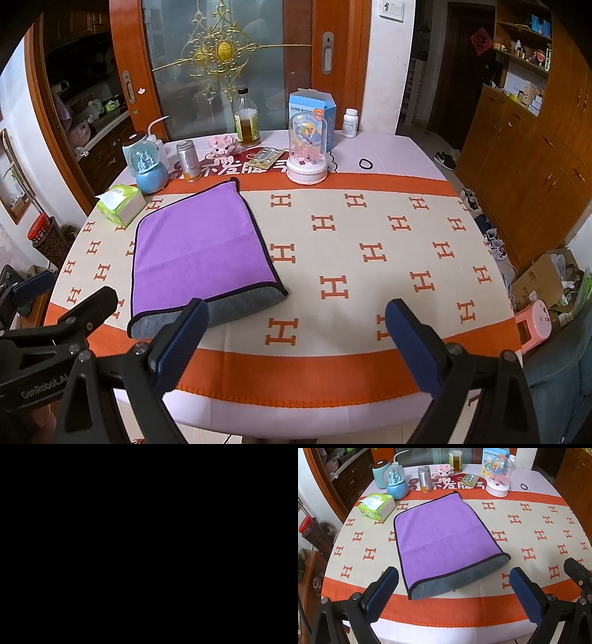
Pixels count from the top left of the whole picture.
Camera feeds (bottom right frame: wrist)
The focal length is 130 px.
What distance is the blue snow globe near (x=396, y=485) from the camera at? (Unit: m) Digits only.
0.492
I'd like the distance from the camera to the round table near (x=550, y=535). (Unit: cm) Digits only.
41.4
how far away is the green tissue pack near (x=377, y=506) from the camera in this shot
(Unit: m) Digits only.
0.422
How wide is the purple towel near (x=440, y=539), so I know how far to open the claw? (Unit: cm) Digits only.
29.3
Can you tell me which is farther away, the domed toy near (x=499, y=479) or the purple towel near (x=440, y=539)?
domed toy
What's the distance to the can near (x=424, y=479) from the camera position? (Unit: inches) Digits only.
20.3
